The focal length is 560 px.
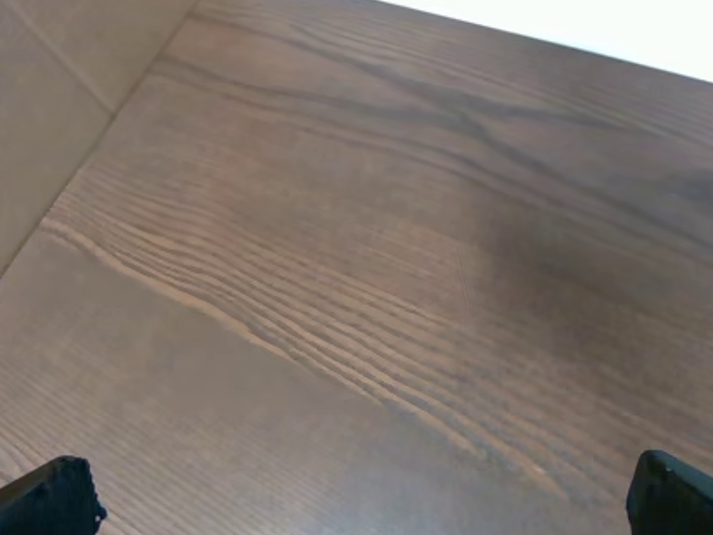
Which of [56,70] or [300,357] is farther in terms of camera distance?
[56,70]

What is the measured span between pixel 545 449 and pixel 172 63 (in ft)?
1.667

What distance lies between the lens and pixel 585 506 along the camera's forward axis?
0.361 meters

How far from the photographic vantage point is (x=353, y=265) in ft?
1.503

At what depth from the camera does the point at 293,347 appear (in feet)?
1.445

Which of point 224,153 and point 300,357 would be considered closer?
point 300,357

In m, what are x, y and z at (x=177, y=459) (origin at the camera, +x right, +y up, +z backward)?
(-0.137, -0.147, -0.422)

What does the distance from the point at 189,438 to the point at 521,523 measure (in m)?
0.248

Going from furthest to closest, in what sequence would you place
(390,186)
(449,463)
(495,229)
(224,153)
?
(224,153) → (390,186) → (495,229) → (449,463)

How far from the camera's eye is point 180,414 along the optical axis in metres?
0.435

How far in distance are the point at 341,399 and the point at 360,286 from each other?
9.0cm

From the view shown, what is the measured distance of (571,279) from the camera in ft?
1.381

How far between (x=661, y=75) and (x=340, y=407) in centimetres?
38.1

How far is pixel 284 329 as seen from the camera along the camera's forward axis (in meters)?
0.447

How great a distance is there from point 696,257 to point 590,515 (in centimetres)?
20.0

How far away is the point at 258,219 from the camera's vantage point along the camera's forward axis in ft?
1.613

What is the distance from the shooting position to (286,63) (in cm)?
55.6

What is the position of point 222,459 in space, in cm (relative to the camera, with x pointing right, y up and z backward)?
(-10.1, -14.5, -41.6)

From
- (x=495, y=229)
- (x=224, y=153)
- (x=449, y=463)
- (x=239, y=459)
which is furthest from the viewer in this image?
(x=224, y=153)

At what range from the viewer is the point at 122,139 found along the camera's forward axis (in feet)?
1.830

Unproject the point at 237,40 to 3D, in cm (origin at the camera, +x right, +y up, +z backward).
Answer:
(-12.2, 23.2, -58.1)

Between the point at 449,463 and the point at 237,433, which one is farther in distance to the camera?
the point at 237,433

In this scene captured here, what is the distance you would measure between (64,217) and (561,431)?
474mm
